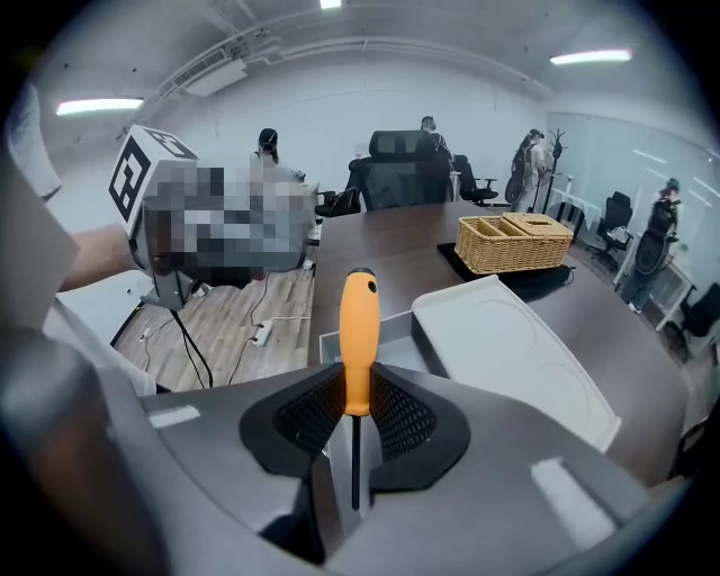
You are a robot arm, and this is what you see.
### Depth order question: does pixel 404,286 come after the orange-handled screwdriver @ 360,326 going away from the camera?
yes

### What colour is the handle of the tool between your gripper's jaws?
Orange

### Along the viewing direction, how far away is pixel 231,248? Report lengths in mm. Tell me briefly.
Roughly 100 mm from the viewpoint.

### how far is it pixel 446,303 to pixel 290,338
Report lengths in mm. Tell me briefly.
Straight line: 1287 mm.

### What's the 3D distance the orange-handled screwdriver @ 360,326 to pixel 231,248? Report lengths in mm. Tell me briefly.
Best guess: 105 mm.

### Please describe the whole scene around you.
I'm looking through a wide, rounded view at a dark brown table with a wicker basket and a grey box with a pale lid on it, while my black gripper holds an orange-handled tool. On the left is an arm beside a device with a black-and-white marker cube, partly hidden by pixelation. Behind the table are office chairs, desks and several people in a room with white walls and ceiling lights.

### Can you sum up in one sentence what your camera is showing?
My black gripper jaws are holding a tool upright in front of a dark brown table in a room with several people in the background.

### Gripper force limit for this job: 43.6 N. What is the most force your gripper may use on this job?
43.6 N

